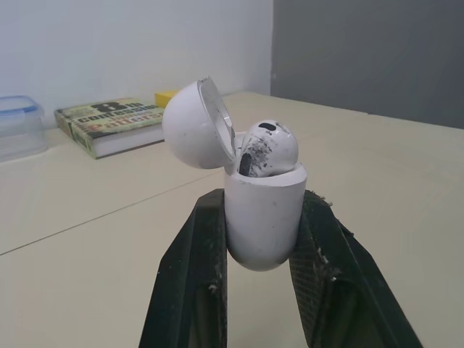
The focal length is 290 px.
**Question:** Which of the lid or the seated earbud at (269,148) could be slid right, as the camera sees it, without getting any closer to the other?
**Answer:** The seated earbud

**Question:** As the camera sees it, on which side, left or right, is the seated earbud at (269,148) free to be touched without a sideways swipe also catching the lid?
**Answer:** Right

